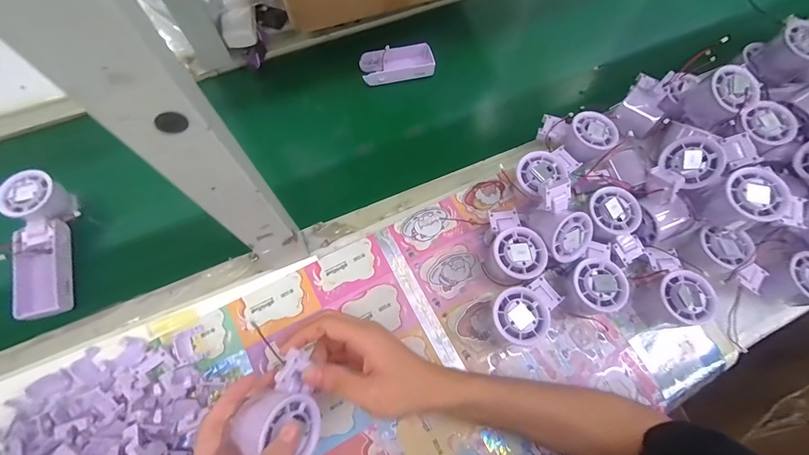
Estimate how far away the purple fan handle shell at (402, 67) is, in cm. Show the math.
Opposite edges: (360, 69), (434, 56)
Real span ≈ 11.5 cm
Span in the image = √((434 − 360)² + (69 − 56)²) = 75 px
Focal length ≈ 360 px
Distance = focal length × real span / span in the image = 360 × 11.5 / 75 = 55.2 cm
